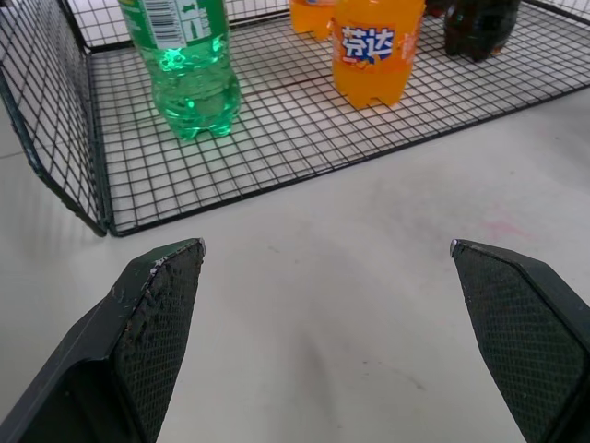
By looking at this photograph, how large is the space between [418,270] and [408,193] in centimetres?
5.6

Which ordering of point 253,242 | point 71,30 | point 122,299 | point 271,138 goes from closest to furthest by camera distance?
point 122,299 < point 253,242 < point 271,138 < point 71,30

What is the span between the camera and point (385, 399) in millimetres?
138

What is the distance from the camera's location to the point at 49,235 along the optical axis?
0.200m

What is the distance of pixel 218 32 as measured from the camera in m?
0.221

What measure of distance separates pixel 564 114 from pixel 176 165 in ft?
0.918

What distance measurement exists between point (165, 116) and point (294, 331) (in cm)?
18.1

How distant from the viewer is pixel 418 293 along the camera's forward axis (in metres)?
0.169

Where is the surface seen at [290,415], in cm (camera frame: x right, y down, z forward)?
(-0.1, 7.3, 13.6)

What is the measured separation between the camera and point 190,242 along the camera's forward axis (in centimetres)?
9.7

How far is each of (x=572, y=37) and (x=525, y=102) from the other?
0.466ft

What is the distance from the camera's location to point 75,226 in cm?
20.4

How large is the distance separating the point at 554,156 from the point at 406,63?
11.6cm

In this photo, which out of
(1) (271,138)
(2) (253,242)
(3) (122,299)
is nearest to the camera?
(3) (122,299)

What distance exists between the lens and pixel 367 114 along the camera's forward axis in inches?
10.79

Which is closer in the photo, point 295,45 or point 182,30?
point 182,30

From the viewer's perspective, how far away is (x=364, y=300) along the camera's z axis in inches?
6.61

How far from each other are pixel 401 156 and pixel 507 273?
17.3 cm

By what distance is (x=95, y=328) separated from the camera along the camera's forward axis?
0.202ft

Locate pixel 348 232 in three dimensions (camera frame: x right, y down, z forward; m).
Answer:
(0.029, 0.005, 0.196)

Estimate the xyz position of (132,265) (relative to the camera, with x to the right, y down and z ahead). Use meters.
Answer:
(-0.034, 0.009, 0.077)

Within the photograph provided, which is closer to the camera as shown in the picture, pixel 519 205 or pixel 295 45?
pixel 519 205

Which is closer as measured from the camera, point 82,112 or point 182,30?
point 182,30
